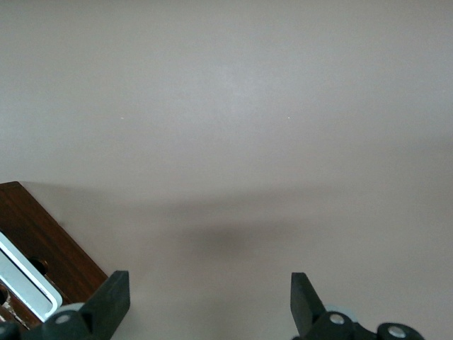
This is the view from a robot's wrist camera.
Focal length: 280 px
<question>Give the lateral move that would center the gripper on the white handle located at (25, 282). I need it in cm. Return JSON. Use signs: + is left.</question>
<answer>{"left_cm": 30.8}</answer>
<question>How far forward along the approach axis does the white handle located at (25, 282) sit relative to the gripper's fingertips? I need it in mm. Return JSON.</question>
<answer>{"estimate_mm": 247}</answer>
